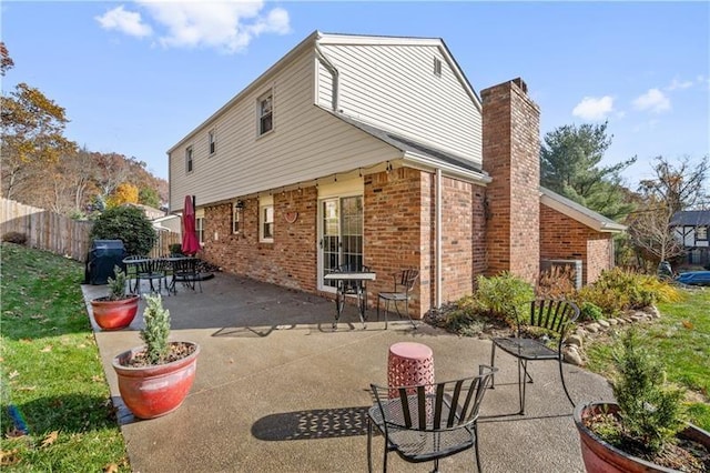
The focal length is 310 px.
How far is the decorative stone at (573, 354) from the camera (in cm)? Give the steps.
Opposite edges: (573, 345), (573, 364)
Physical size ≈ 25.3 cm
Apparent size = 364 - 345 = 19 px
Depth = focal length * physical size / apparent size = 310 * 25.3 / 19 = 412.8 cm
